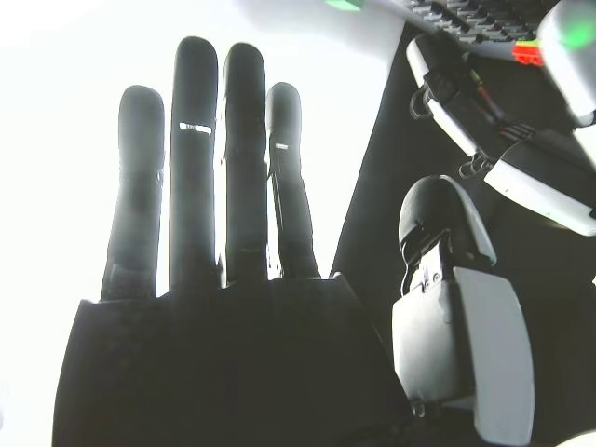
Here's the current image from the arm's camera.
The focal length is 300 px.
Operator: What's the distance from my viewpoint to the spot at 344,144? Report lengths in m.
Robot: 0.451 metres
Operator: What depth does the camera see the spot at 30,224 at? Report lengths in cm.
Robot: 27.1 centimetres
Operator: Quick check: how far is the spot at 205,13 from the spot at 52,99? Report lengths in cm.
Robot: 15.9 centimetres
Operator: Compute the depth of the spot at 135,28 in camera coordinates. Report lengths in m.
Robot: 0.251 metres
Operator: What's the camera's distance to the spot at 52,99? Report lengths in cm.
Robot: 24.2 centimetres
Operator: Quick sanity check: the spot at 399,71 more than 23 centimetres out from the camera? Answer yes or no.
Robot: Yes
